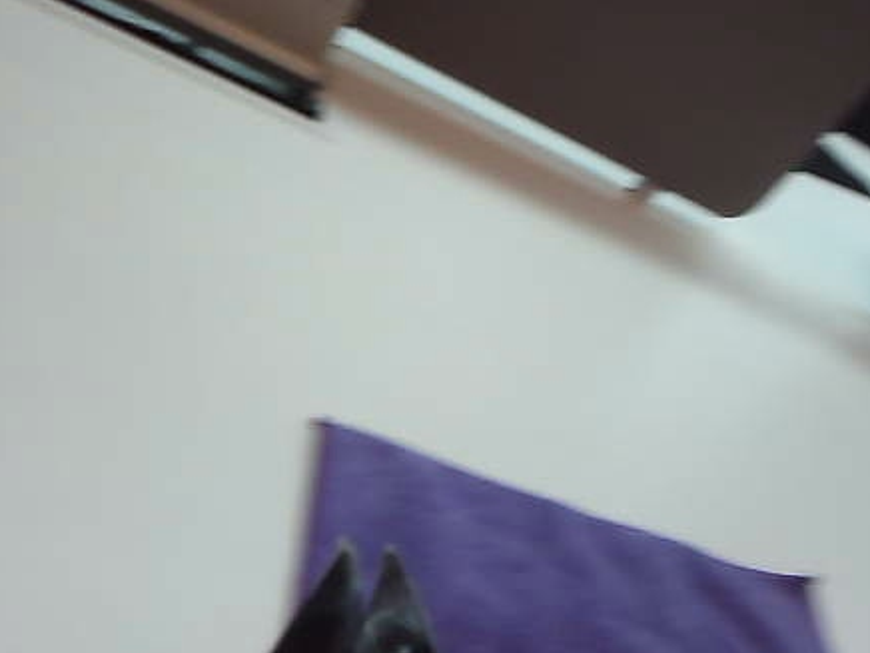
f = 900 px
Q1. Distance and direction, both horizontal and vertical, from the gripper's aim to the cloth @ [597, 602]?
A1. right by 2.7 inches / down by 10.0 inches

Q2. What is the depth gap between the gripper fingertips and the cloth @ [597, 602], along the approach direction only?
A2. 7.9 inches

